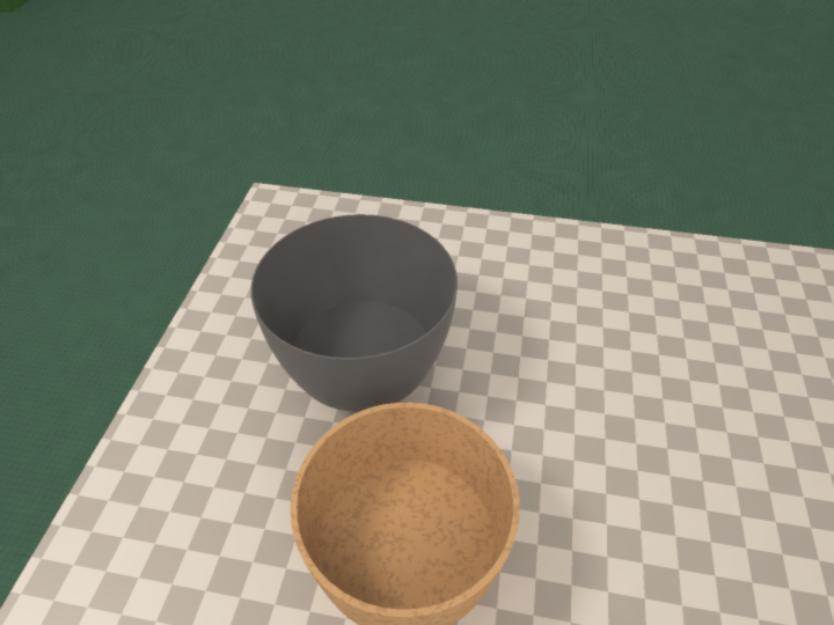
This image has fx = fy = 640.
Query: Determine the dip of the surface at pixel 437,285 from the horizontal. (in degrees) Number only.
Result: 80
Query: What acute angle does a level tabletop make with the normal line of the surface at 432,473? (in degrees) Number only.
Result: 90
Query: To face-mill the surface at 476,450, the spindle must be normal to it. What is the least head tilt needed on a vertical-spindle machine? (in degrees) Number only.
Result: 84
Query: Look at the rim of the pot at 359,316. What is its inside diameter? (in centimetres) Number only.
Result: 15.1
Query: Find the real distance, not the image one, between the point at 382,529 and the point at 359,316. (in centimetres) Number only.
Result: 19.8
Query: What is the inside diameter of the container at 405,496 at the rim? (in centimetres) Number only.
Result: 13.1
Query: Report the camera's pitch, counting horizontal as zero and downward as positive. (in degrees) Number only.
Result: 47
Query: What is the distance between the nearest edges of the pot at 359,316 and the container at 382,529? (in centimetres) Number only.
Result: 2.1
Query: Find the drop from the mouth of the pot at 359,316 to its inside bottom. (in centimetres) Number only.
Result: 8.5
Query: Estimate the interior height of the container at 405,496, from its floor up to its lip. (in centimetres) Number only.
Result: 5.8
